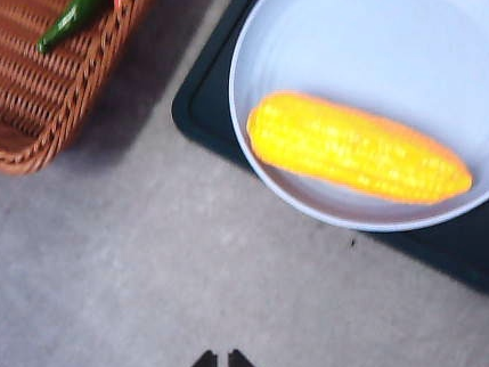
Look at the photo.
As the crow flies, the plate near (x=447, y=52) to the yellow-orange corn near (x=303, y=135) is 12.0cm.
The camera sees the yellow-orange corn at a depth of 31.4cm.
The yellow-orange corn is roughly 4.5cm across.
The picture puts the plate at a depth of 34.3cm.
